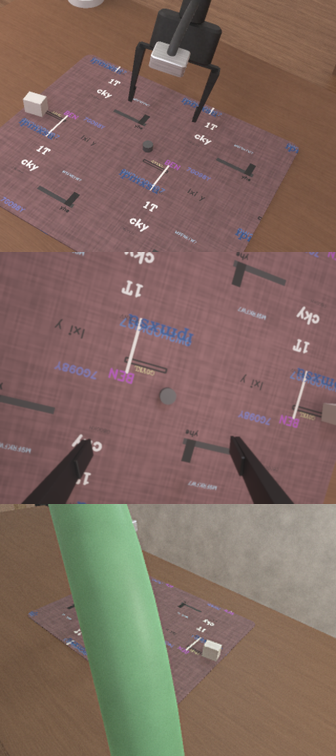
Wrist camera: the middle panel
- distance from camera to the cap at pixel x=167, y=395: 215 mm.
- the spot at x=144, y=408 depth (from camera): 225 mm.
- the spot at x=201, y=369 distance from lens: 232 mm.
